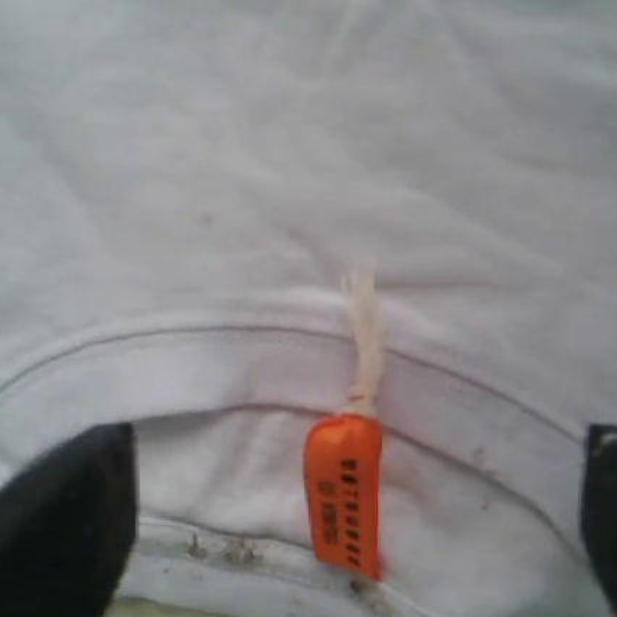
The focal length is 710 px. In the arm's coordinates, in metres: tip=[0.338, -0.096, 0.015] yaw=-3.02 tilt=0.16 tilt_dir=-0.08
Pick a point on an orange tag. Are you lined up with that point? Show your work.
Orange tag: pixel (342, 496)
Where the gripper would land: (370, 457)
Gap right in the image ≈ -0.005 m
Gap up in the image ≈ -0.009 m
Image right, in the arm's axes = (cos(yaw), sin(yaw)) = (cos(-3.02), sin(-3.02)) = (-0.993, -0.121)
Image up, in the arm's axes = (-sin(yaw), cos(yaw)) = (0.121, -0.993)
Move = gap right * image right + gap up * image up = -0.005 * (-0.993, -0.121) + (-0.009) * (0.121, -0.993) = (0.004, 0.010) m
Target = tip + move = (0.338, -0.096) + (0.004, 0.010) = (0.342, -0.086) m
Distance to move = sqrt(0.004^2 + 0.010^2) = 0.011 m
Lined up (within 0.02 m)? 0.011 < 0.02, so yes
